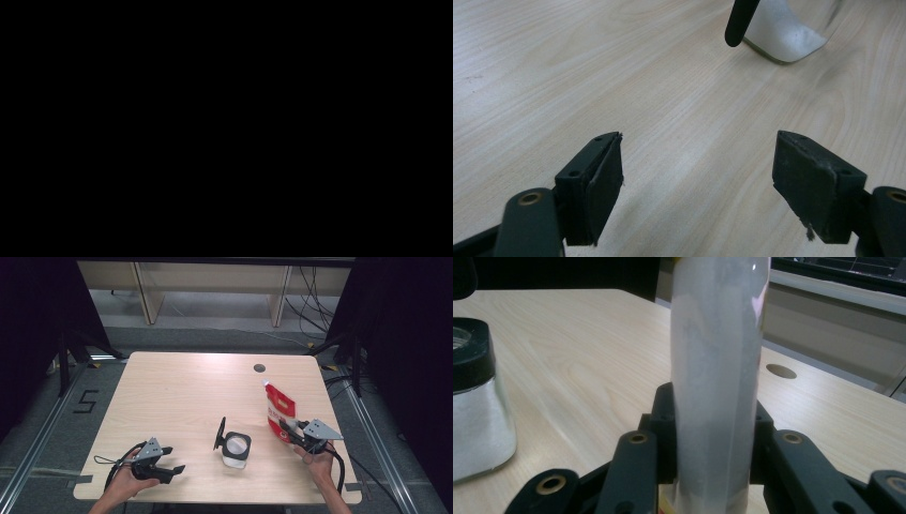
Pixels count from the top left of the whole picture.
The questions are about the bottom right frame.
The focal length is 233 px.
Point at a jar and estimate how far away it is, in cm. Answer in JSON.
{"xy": [473, 406], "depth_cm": 12.6}
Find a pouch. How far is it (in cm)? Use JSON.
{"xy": [717, 364], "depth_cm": 6.1}
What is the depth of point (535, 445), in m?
0.181
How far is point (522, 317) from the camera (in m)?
0.392
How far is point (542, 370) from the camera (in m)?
0.269
